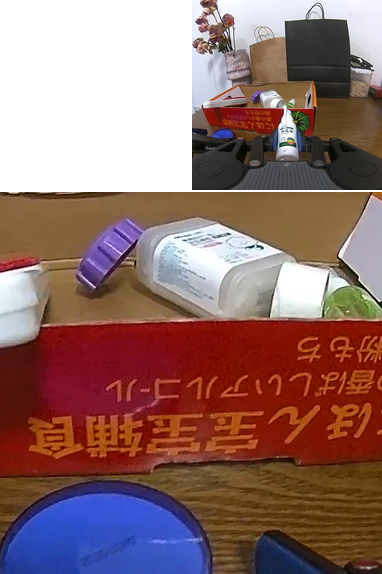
[request] Is the purple cap at (109, 256) set back farther from the camera than the red cardboard box at (168, 400)? Write 1 for yes and 0 for no.
[reply] 1
[request] Compute the depth of the spot at (97, 413) in camera coordinates. Use a full sentence.
[reply] The spot at (97, 413) lies at roughly 16.8 centimeters from the camera.
[request] Estimate the camera's range to the spot at (245, 362). Use a full sentence.
[reply] The spot at (245, 362) has a depth from the camera of 16.2 centimeters.
[request] Judge whether the spot at (336, 247) lies more than 70 centimeters away from the camera. Write 1 for yes and 0 for no.
[reply] 0
[request] distance between the spot at (154, 263) and the purple cap at (109, 256)? Use a full sentence.
[reply] The estimated distance from the purple cap at (109, 256) to the spot at (154, 263) is 2.7 centimeters.
[request] What's the range from the camera to the spot at (195, 322)? Use a full sentence.
[reply] The spot at (195, 322) lies at roughly 15.1 centimeters from the camera.
[request] Which of these two is further from the camera: the spot at (176, 216), the spot at (369, 387)? Use a full sentence.
[reply] Depth comparison of the spot at (176, 216) and the spot at (369, 387): the farther is the spot at (176, 216).
[request] Find the depth of the spot at (154, 263). Use a full sentence.
[reply] The distance between the lens and the spot at (154, 263) is 29.6 centimeters.
